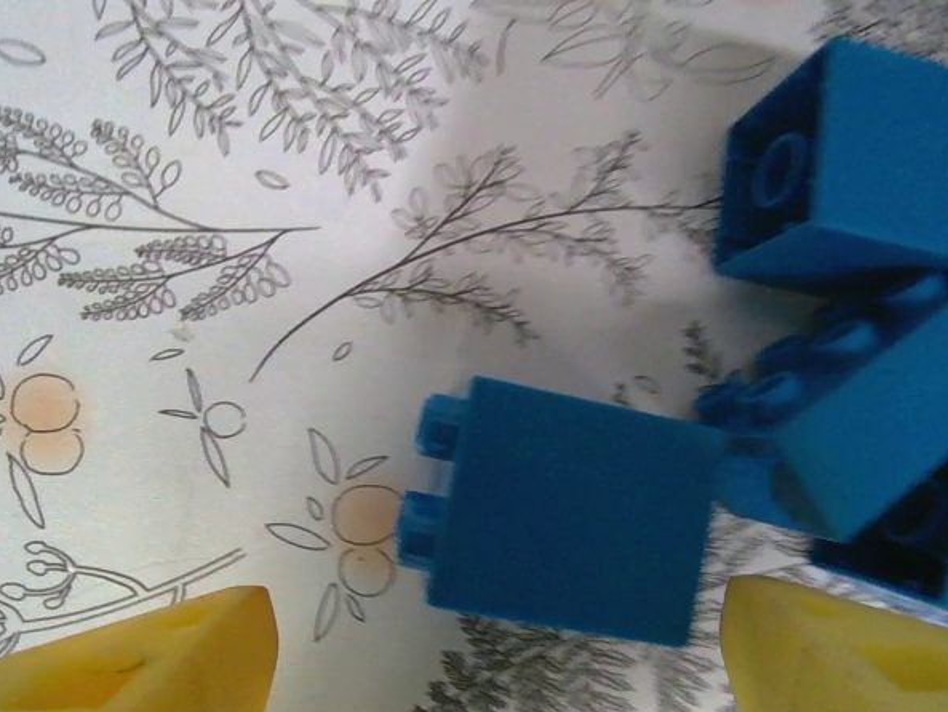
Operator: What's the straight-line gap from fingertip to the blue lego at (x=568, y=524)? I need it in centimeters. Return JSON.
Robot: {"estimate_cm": 2.0}
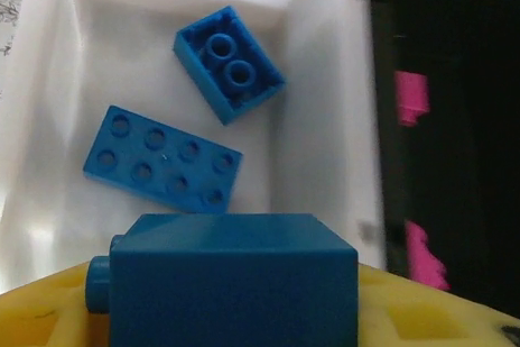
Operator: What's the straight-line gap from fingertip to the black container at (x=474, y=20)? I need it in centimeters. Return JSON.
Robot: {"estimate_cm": 20.6}
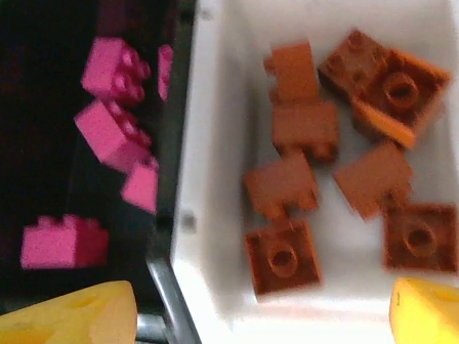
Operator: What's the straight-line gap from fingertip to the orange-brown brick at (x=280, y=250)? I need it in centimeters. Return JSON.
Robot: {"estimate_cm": 9.8}
